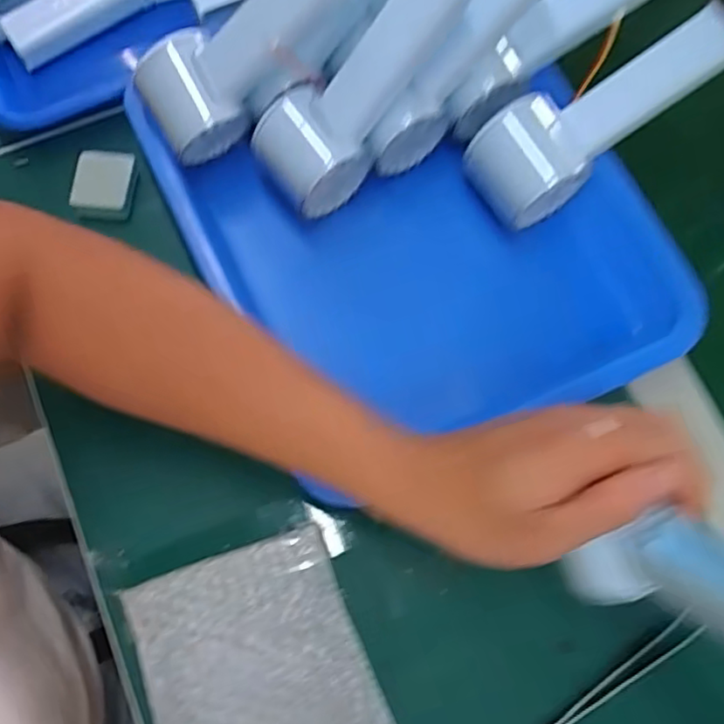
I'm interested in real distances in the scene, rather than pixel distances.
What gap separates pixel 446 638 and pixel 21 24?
503 mm

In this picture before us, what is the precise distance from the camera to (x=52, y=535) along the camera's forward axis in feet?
1.544

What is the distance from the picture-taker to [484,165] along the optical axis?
0.408 metres

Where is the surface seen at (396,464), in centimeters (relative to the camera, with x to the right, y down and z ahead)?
(1.5, 4.8, 29.2)

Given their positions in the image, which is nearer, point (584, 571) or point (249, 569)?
point (584, 571)

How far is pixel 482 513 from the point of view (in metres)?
0.275

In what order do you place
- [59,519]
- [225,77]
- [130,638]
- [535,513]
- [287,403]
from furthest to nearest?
[59,519] > [225,77] > [130,638] > [287,403] > [535,513]

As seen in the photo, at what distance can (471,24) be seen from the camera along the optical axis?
375 millimetres

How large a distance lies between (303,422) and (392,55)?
0.217 meters

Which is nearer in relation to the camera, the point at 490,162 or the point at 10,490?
the point at 490,162

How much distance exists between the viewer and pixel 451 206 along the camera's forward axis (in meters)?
0.452

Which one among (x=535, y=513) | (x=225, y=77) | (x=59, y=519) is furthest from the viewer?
(x=59, y=519)

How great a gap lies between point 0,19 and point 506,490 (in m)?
0.465

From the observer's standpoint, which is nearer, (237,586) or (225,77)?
(237,586)

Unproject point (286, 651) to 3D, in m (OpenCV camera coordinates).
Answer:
(-0.043, 0.167, 0.347)

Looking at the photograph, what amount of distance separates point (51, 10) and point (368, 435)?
1.289ft

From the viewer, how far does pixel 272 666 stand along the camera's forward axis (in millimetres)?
344

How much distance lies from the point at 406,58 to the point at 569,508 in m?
0.262

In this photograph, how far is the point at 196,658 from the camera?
34.0 cm

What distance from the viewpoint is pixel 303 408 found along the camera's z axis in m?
0.301

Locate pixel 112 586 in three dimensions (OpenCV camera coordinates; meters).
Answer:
(-0.150, 0.135, 0.355)

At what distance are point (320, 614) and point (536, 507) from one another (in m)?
0.151

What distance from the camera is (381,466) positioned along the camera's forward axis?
29.3 centimetres
